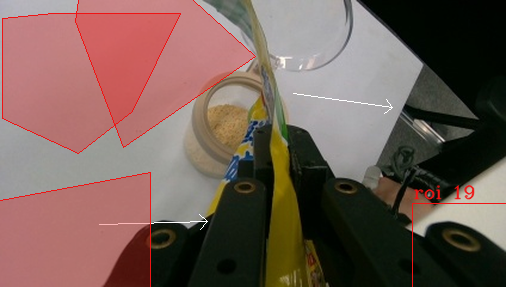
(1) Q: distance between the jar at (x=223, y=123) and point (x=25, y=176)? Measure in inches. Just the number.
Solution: 7.1
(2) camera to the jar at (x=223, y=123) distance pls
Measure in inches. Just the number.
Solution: 10.3
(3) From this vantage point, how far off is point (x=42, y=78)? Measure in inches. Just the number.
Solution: 9.9
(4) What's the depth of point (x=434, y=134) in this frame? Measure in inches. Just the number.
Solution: 51.5
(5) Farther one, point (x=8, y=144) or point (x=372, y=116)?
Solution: point (x=372, y=116)
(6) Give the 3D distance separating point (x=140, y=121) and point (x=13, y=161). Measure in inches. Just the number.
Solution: 4.3
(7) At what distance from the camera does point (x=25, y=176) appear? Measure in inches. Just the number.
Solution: 8.9
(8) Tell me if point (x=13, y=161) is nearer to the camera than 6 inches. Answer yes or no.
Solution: no
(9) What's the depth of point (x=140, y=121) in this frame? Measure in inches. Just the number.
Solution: 10.6
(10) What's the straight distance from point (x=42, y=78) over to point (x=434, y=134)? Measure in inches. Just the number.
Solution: 61.0
